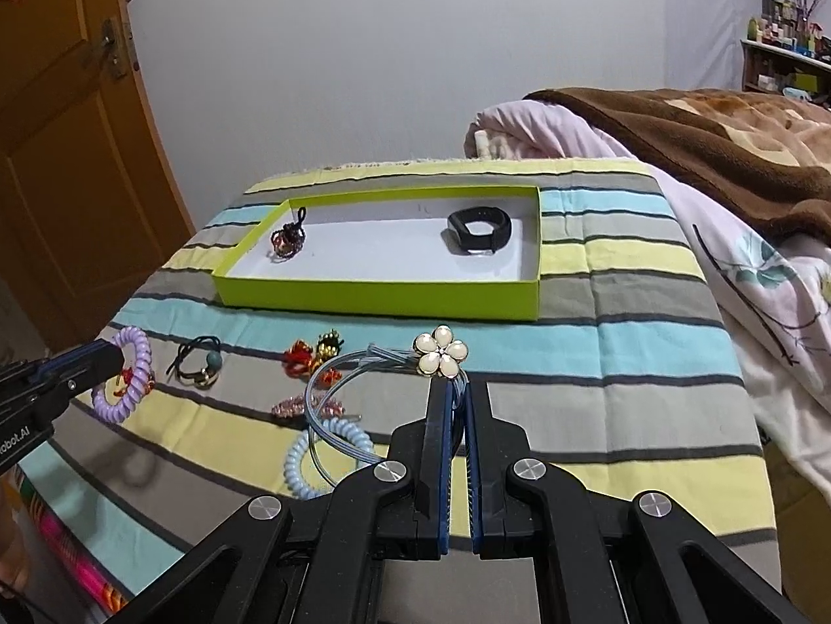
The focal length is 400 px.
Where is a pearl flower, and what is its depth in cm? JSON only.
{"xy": [440, 353], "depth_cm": 13.3}
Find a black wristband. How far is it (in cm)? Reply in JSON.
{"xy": [494, 241], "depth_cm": 33.5}
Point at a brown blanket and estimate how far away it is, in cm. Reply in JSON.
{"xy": [789, 167], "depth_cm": 45.8}
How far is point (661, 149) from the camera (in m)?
0.58
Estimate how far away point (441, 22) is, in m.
1.18
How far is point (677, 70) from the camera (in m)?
1.51
